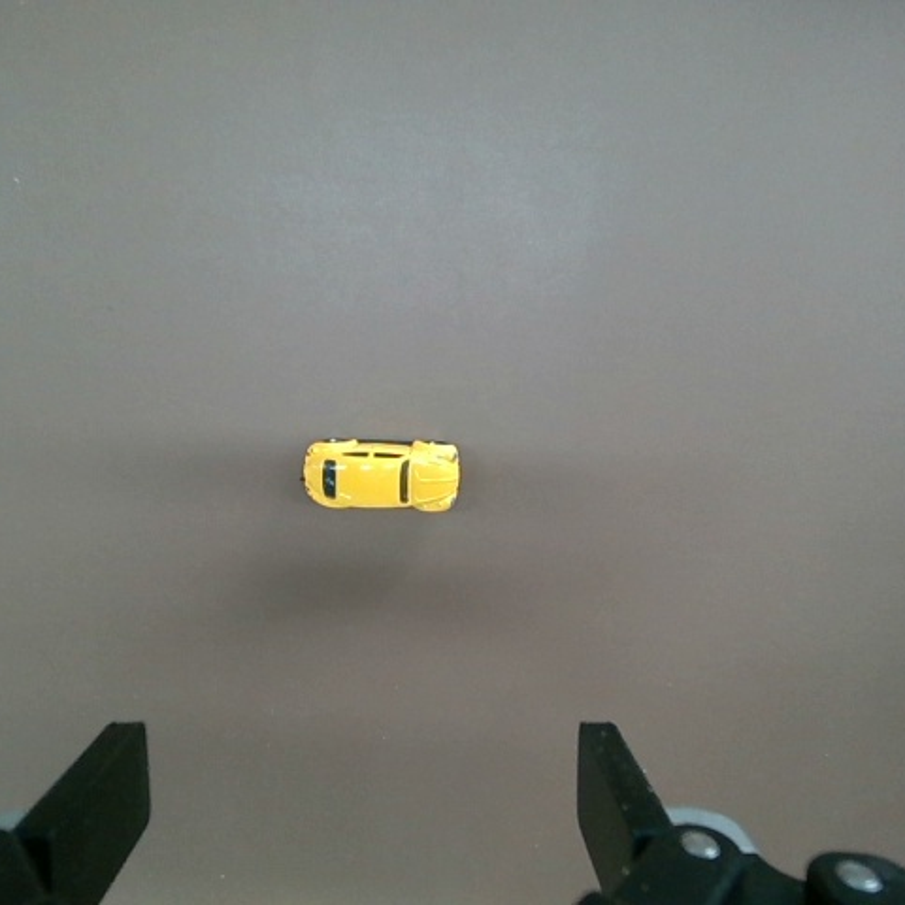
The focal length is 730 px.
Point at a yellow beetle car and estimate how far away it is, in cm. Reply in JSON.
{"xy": [349, 472], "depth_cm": 46.4}
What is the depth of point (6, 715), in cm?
55.0
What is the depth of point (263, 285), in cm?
48.2
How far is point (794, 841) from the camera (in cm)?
57.3
